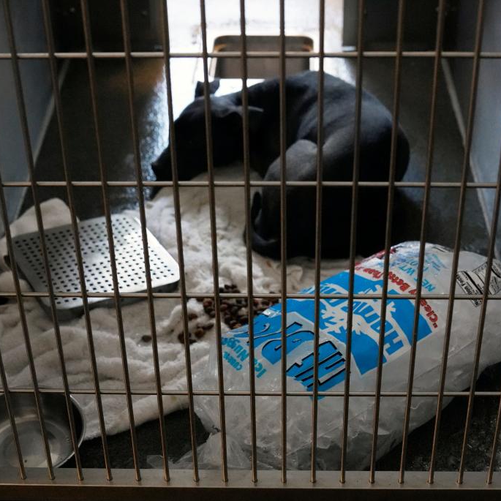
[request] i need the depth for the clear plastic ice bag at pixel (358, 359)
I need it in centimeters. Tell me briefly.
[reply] Estimated at 170 centimetres.
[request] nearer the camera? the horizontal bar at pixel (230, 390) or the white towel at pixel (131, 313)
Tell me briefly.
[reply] The horizontal bar, it seems.
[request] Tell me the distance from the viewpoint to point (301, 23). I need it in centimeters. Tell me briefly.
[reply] Looks like 288 centimetres.
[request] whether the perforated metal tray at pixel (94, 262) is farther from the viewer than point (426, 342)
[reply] Yes
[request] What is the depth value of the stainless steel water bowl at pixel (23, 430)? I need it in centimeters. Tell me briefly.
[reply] 178 centimetres from the camera.
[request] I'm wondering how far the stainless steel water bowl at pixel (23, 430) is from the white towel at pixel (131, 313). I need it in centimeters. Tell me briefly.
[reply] Looks like 28 centimetres.
